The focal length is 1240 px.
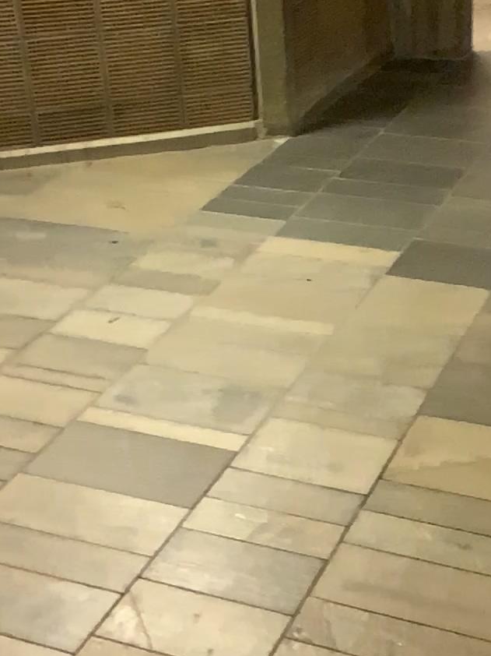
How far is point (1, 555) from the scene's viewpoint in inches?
92.4

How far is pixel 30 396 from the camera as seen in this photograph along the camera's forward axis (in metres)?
2.86

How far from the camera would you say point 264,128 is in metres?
4.39

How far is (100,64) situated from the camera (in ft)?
13.7

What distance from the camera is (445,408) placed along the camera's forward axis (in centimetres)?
269

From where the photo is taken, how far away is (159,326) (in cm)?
312

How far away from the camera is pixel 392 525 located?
92.4 inches

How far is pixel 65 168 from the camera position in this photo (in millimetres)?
4179

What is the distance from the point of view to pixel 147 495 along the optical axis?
8.15 feet

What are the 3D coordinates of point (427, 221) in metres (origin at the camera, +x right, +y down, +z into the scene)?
(0.53, -0.31, 3.58)
